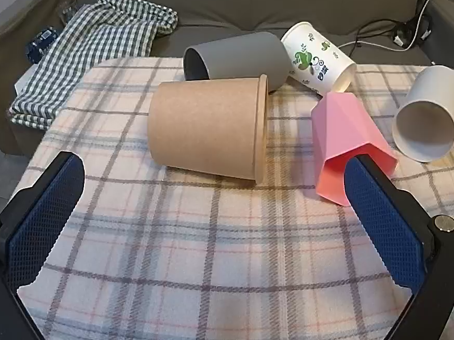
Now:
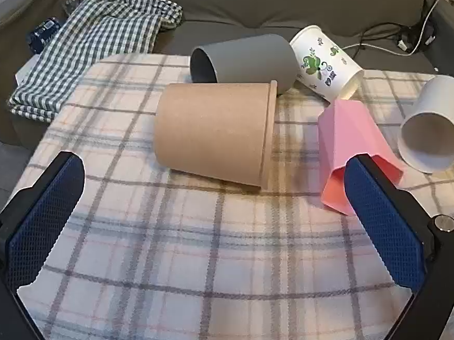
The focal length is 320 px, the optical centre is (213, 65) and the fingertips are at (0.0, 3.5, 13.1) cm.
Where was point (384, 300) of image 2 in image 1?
[385, 289]
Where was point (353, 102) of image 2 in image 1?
[346, 95]
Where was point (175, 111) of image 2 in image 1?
[168, 109]
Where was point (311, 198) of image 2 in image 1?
[306, 190]
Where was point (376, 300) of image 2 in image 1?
[377, 290]
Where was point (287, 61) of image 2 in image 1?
[279, 58]
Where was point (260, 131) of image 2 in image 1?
[251, 124]
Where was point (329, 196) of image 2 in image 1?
[324, 187]
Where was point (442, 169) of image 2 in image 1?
[439, 157]
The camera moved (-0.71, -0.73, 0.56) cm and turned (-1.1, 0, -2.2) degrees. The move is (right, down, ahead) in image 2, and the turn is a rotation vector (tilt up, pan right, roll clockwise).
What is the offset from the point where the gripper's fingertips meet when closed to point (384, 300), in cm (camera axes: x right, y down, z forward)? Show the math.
Same point in image 1: (385, 289)
Lens distortion: too large to triangulate
Depth: about 15.7 cm
Right of the camera: about 12.3 cm
Down from the camera: about 16.8 cm
Offset = (right, down, depth) - fingertips = (12.3, 16.8, 15.7) - (0.0, 3.5, 13.1) = (12.3, 13.3, 2.6) cm
Between the fingers? no
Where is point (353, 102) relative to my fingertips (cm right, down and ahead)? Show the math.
Same point in image 1: (346, 95)
Lens distortion: too large to triangulate
Depth: about 27.7 cm
Right of the camera: about 13.1 cm
Down from the camera: about 3.4 cm
Offset = (right, down, depth) - fingertips = (13.1, 3.4, 27.7) - (0.0, 3.5, 13.1) = (13.1, -0.1, 14.6) cm
Between the fingers? no
